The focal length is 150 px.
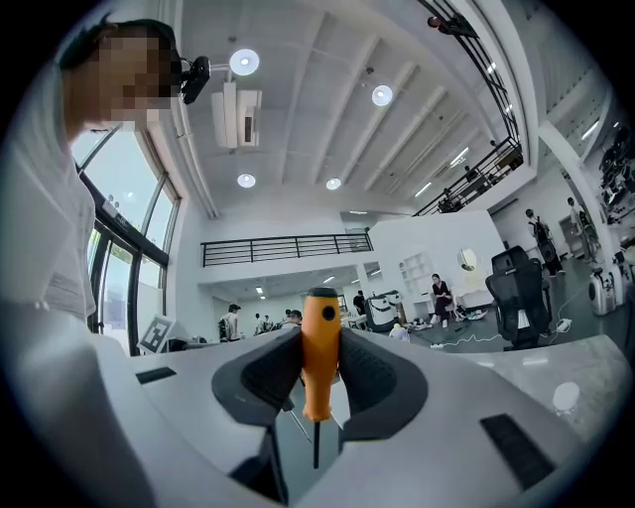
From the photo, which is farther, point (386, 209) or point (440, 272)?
point (386, 209)

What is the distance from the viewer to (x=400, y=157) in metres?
5.332

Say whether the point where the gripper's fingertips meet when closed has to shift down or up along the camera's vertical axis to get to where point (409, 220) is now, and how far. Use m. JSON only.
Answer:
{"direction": "up", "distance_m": 1.176}

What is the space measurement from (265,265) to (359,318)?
145.08 inches

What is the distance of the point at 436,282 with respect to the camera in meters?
3.076

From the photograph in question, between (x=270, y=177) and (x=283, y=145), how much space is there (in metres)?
1.463

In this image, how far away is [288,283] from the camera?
638.7cm

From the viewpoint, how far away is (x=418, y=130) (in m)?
4.084

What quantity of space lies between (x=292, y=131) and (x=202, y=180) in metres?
3.081

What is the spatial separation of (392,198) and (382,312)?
6.433 meters

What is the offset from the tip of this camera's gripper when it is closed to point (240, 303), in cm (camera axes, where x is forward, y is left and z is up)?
(668.3, 402.2, -229.1)

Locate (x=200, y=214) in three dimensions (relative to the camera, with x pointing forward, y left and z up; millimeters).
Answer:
(4194, 4090, 1421)

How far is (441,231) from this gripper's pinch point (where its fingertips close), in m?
4.585

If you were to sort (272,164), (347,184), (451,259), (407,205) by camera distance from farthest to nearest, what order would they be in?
(407,205) → (347,184) → (272,164) → (451,259)

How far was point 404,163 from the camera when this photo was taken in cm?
562.1

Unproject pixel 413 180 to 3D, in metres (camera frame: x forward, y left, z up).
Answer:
(6.594, -4.824, 4.000)

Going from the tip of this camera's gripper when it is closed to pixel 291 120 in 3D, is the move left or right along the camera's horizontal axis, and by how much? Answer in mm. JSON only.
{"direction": "left", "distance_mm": 846}

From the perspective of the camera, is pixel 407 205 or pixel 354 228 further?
pixel 407 205

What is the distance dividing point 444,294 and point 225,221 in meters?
6.925

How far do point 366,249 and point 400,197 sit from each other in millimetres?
4664

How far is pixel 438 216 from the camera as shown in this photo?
11.021 ft

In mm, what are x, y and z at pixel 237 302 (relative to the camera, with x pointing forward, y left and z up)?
(6748, 4172, -2291)

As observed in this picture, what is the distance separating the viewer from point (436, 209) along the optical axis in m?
4.958

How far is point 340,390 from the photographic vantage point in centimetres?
66.2

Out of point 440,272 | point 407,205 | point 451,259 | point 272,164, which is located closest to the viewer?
point 451,259

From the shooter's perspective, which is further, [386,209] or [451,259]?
[386,209]

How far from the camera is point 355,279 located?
7387 millimetres
